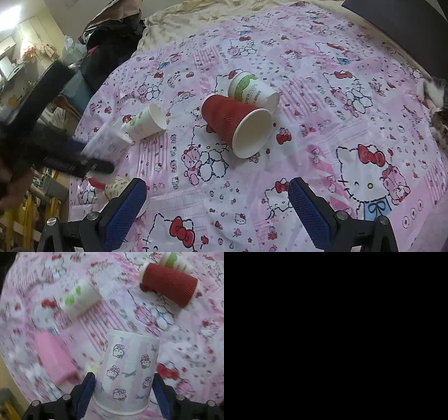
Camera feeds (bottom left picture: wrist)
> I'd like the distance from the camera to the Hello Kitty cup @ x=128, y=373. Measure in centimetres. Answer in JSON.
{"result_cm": 8.8}
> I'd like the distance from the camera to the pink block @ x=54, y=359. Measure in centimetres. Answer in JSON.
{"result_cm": 20.1}
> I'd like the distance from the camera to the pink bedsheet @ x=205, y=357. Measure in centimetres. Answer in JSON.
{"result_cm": 23.3}
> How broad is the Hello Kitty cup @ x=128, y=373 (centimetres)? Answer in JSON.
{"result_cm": 5.1}
